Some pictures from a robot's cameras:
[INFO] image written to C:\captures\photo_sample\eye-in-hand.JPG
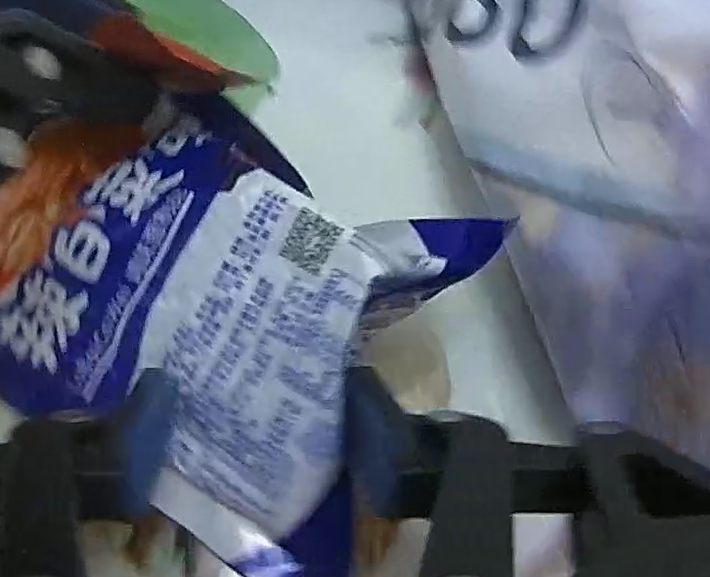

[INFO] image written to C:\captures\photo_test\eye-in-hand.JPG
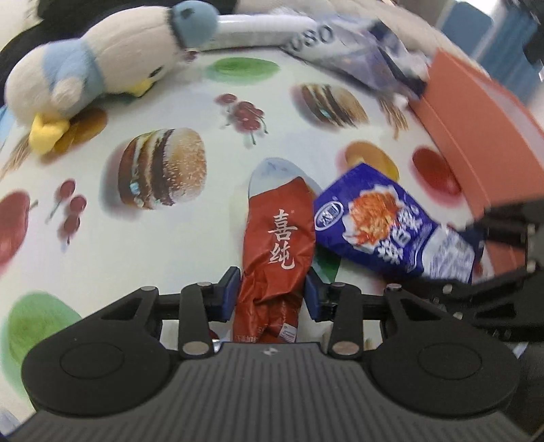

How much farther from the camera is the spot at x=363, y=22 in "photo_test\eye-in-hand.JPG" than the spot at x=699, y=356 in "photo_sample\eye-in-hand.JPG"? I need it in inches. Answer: 4.5
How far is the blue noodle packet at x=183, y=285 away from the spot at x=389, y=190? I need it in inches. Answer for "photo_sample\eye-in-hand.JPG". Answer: 3.9
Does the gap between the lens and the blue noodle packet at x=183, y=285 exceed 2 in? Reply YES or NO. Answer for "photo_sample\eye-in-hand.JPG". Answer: YES
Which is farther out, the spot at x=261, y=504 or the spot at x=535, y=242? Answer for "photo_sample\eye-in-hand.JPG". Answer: spot at x=535, y=242
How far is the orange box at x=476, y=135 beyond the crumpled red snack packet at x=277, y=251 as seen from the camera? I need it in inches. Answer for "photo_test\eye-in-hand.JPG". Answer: 3.4
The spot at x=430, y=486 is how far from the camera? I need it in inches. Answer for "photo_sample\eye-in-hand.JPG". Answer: 3.8
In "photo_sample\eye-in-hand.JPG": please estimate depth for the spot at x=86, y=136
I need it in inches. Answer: 6.5
